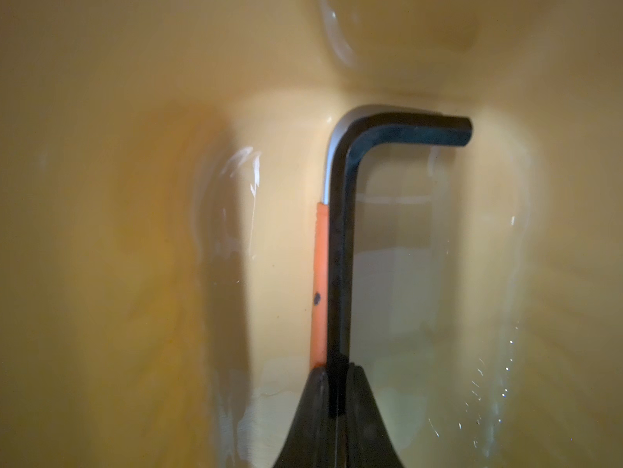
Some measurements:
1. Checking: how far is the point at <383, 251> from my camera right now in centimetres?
9.4cm.
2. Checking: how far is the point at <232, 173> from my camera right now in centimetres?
8.7cm.
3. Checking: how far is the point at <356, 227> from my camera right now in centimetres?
9.2cm.
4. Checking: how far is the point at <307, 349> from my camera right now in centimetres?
10.5cm.
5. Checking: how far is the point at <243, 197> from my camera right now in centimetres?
8.9cm.
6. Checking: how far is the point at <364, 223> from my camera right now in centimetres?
9.1cm.
